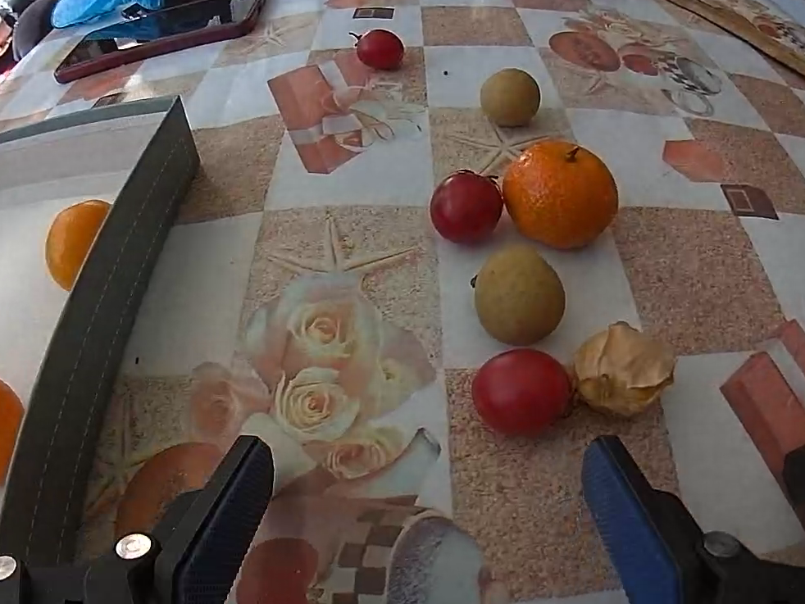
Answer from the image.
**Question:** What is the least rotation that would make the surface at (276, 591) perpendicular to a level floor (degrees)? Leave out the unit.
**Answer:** 88

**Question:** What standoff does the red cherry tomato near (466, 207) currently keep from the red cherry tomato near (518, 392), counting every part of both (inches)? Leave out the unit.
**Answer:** 1.9

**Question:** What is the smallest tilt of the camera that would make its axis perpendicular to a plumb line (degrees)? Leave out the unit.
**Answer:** 55

